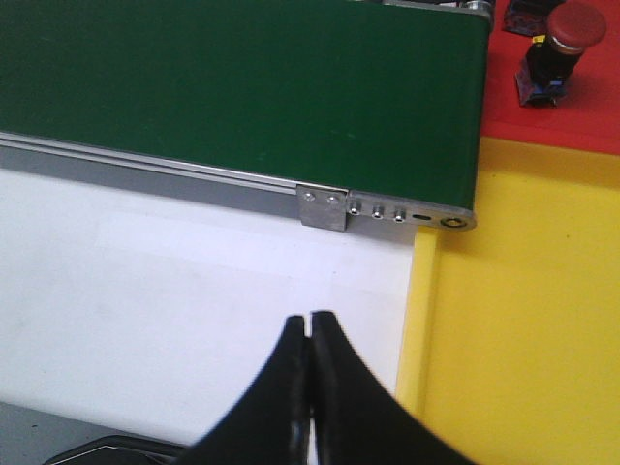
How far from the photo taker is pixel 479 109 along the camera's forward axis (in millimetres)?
307

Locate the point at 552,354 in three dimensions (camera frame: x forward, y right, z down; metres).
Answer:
(0.315, 0.157, 0.087)

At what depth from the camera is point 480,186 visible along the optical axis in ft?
1.176

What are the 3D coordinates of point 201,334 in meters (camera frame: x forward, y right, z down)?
(0.340, -0.080, 0.080)

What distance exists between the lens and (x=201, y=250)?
362 millimetres

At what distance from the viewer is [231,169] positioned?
0.304 meters

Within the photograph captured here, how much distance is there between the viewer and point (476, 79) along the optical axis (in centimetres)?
31.3

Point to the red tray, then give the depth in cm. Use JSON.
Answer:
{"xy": [596, 111], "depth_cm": 37.5}

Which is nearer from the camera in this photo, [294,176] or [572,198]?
[294,176]

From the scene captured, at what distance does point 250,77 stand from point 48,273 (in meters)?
0.212

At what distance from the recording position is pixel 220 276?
0.354 meters

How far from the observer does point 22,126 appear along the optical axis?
1.064ft

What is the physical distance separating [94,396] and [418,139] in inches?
10.96

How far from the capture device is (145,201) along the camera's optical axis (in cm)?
37.9

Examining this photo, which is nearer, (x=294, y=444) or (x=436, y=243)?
(x=294, y=444)

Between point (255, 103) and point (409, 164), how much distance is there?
11.0 cm

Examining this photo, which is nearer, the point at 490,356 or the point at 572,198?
the point at 490,356

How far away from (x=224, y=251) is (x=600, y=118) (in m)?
0.309
